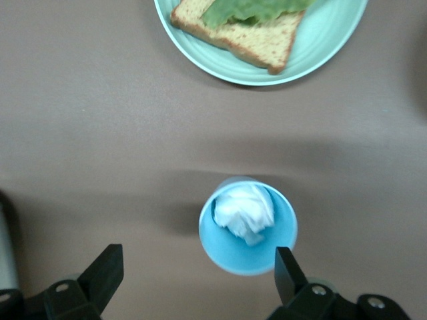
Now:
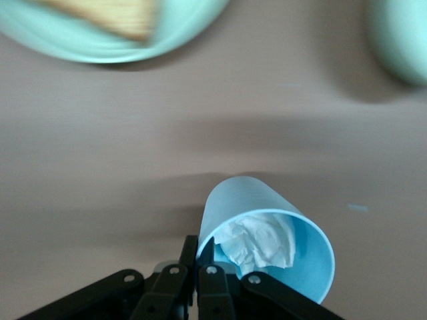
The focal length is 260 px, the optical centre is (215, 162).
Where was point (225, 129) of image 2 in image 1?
[326, 142]
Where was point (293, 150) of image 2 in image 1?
[379, 164]
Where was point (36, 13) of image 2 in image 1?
[197, 46]
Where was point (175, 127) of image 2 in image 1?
[286, 137]
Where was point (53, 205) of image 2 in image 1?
[182, 191]
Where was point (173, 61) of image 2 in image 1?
[291, 86]
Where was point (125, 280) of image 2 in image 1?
on the gripper
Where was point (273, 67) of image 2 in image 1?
[370, 95]
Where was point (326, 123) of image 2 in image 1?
[410, 143]
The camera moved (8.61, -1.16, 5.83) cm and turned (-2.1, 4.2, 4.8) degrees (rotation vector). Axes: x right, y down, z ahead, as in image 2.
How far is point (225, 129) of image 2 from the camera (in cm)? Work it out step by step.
Match in image 1: (326, 142)
Lens distortion: small
With the camera's turn undone = (326, 142) rotated by (2.1, -4.2, -4.8) degrees = (302, 125)
Parallax in x = 302 - 225 = 77 px
Pixels from centre = 302 - 215 = 87 px
Depth = (focal length * move right - pixels from centre * move ahead) / parallax = (260 * 8.61 - 87 * 5.83) / 77 = (2238.6 - 507.21) / 77 = 1731.39 / 77 = 22.5 cm
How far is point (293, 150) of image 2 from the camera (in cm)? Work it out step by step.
Match in image 1: (379, 164)
Lens distortion: small
With the camera's turn undone = (379, 164) rotated by (2.1, -4.2, -4.8) degrees = (353, 142)
Parallax in x = 353 - 293 = 60 px
Pixels from centre = 353 - 215 = 138 px
Depth = (focal length * move right - pixels from centre * move ahead) / parallax = (260 * 8.61 - 138 * 5.83) / 60 = (2238.6 - 804.54) / 60 = 1434.06 / 60 = 23.9 cm
